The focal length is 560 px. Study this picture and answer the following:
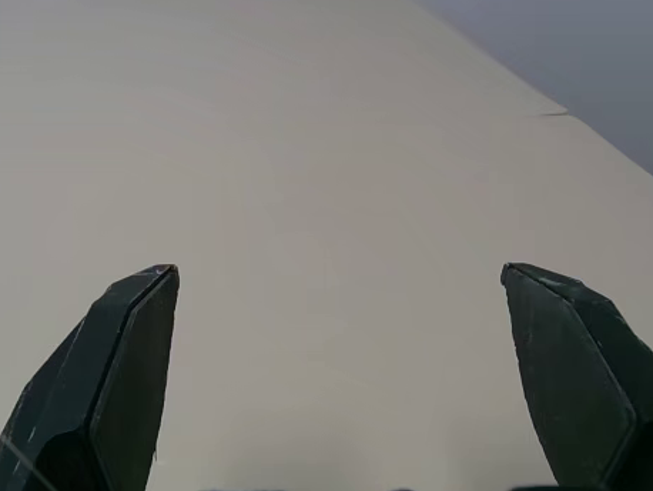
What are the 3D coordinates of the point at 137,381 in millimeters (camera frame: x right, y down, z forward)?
(-32, 23, 93)

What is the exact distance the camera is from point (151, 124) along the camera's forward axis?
43.3 centimetres

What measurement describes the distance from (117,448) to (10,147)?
0.383 m

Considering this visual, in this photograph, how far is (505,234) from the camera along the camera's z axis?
31.7 cm

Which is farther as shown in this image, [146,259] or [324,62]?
[324,62]

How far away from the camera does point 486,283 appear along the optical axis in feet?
0.923

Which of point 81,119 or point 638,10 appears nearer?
point 81,119

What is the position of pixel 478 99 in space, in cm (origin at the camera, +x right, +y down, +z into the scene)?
(12.9, -12.5, 48.7)

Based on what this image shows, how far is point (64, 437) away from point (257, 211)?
26.1 cm

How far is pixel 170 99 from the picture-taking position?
47.6 centimetres

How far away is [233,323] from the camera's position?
9.93 inches

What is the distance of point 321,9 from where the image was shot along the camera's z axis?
74.3 centimetres

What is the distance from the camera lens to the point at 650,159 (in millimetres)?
1274

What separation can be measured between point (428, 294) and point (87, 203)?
210 millimetres

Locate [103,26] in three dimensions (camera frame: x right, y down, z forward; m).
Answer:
(-0.268, -0.263, 0.657)

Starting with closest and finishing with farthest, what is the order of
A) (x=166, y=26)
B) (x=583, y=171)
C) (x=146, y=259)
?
1. (x=146, y=259)
2. (x=583, y=171)
3. (x=166, y=26)

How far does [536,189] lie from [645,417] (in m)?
0.304

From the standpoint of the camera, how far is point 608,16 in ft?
3.407

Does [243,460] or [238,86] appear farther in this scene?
[238,86]

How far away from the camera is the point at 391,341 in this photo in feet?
0.806

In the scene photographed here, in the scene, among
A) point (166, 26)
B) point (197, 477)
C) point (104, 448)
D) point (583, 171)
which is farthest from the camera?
point (166, 26)

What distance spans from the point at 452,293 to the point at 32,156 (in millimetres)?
303

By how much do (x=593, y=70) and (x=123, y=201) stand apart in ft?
3.422
